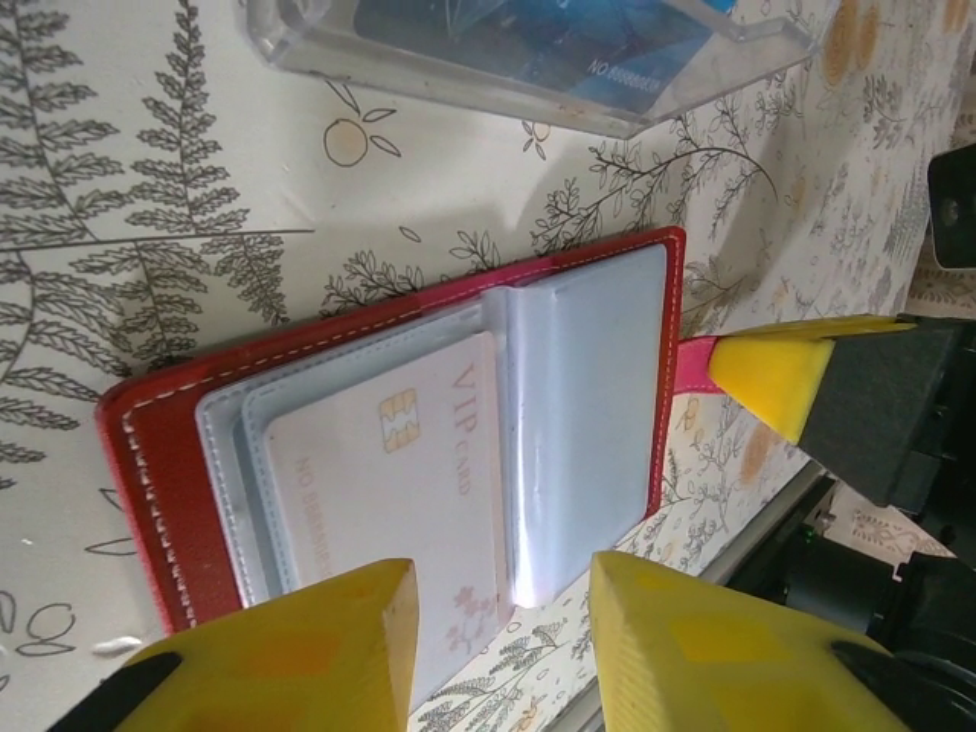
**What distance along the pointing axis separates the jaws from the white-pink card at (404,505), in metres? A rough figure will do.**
0.03

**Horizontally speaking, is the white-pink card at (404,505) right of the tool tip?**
No.

